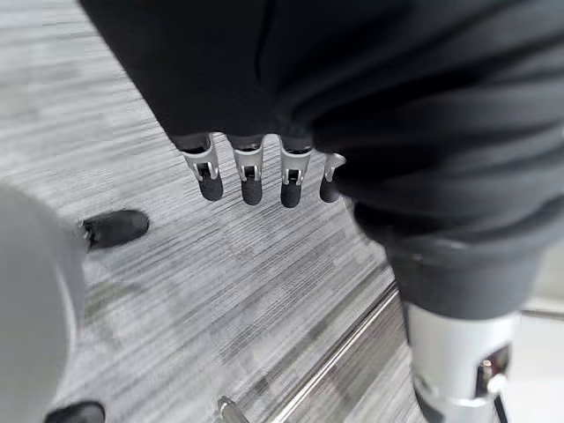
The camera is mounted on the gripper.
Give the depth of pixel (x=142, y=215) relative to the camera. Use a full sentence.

The image puts pixel (x=142, y=215) at a depth of 55.4 cm.

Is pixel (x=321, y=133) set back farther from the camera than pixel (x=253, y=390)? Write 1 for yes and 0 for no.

0

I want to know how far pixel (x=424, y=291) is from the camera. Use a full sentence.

The z-distance from the camera to pixel (x=424, y=291) is 6.3 cm.

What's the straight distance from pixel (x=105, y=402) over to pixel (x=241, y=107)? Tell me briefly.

Straight-line distance, pixel (x=105, y=402) to pixel (x=241, y=107): 63.5 cm.

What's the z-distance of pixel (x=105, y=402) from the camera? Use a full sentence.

The image puts pixel (x=105, y=402) at a depth of 50.1 cm.

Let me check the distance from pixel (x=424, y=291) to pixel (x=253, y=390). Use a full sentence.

The actual distance between pixel (x=424, y=291) and pixel (x=253, y=390) is close to 71.0 cm.

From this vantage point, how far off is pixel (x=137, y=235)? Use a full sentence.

Pixel (x=137, y=235) sits 54.9 cm from the camera.

